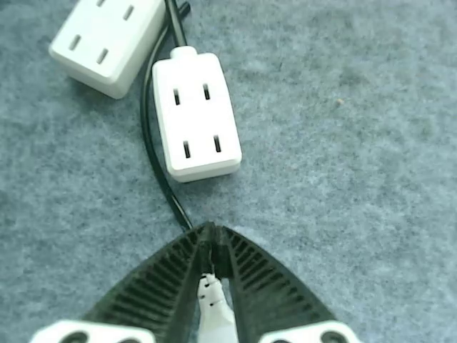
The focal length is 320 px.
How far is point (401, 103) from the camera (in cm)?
15.4
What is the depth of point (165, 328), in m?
0.078
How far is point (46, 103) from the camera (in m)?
0.144
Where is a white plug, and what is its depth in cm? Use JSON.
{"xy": [198, 133], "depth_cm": 12.5}
